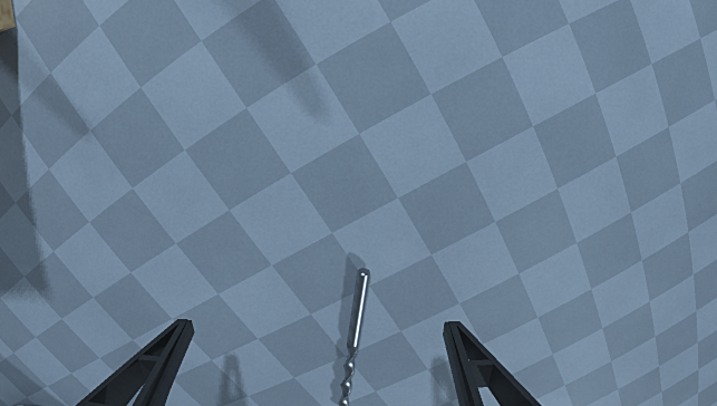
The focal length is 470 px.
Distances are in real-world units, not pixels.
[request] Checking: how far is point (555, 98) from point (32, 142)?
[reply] 0.155 meters
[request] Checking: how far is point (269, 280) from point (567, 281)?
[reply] 0.098 meters
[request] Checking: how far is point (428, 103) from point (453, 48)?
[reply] 0.016 meters
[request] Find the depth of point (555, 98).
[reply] 0.119 meters
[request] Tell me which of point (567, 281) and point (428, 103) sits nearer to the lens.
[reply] point (428, 103)
